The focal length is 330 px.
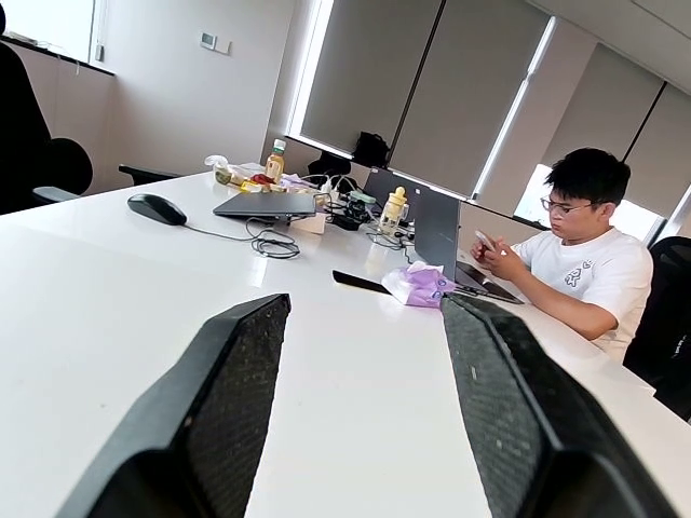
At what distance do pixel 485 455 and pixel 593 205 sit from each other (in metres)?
1.132

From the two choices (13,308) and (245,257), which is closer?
(13,308)

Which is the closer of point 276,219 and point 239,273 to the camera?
point 239,273

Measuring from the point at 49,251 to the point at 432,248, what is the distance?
32.82 inches

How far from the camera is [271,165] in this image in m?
1.183

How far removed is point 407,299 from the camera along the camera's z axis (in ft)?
2.071

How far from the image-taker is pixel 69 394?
0.234 metres

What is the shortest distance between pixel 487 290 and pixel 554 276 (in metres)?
0.361

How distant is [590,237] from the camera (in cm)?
102.8

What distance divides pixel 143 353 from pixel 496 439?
0.317m

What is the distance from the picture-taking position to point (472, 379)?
7.9 centimetres

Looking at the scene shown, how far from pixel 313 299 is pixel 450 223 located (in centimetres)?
48.9

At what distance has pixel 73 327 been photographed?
29.4cm

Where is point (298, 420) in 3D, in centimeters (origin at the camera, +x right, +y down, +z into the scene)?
(-5.1, 12.1, 28.2)

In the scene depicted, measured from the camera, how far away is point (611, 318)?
0.878 meters

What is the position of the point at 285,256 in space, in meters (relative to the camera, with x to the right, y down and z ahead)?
(-0.143, -0.048, 0.650)

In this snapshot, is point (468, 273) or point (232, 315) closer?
point (232, 315)

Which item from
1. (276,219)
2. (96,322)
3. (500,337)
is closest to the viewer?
(500,337)

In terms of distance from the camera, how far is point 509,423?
0.061 metres

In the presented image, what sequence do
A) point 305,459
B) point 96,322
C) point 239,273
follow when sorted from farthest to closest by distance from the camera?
point 239,273, point 96,322, point 305,459

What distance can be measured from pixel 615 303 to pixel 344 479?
96.3 centimetres

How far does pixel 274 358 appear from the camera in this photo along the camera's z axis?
3.60 inches

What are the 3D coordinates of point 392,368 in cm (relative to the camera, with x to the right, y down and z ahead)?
(4.4, 11.1, 41.0)
